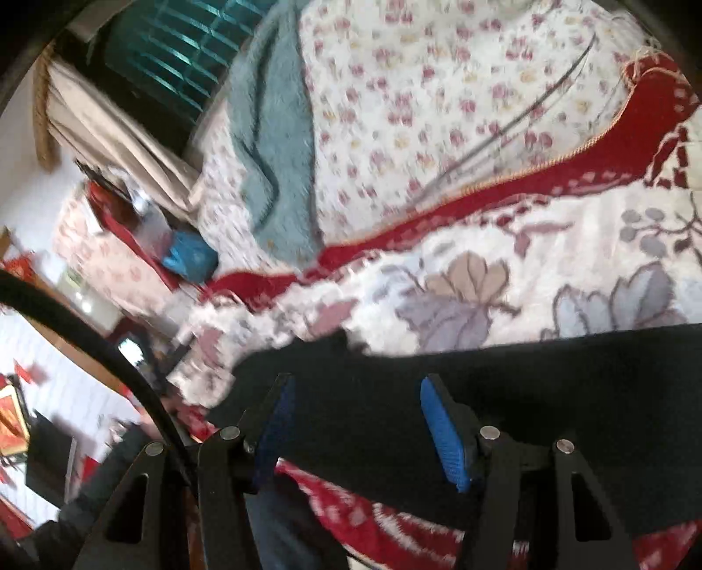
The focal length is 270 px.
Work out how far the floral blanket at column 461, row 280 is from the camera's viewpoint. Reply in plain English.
The camera is 9.7 inches from the floral blanket at column 461, row 280.

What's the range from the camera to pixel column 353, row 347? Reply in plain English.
11.9 inches, roughly.

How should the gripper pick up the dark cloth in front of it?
Pinch an edge and lift gently

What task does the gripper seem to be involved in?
Handling or folding laundry on a bed

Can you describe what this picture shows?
A gripper with blue pads on its fingers is held over a black cloth item on a bed with floral and red bedding, with a teal fuzzy cloth and other household items farther back.

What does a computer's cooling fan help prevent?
Overheating

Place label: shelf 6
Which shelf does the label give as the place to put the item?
Shelf 6

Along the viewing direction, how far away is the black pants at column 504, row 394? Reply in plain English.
Roughly 5.9 inches.

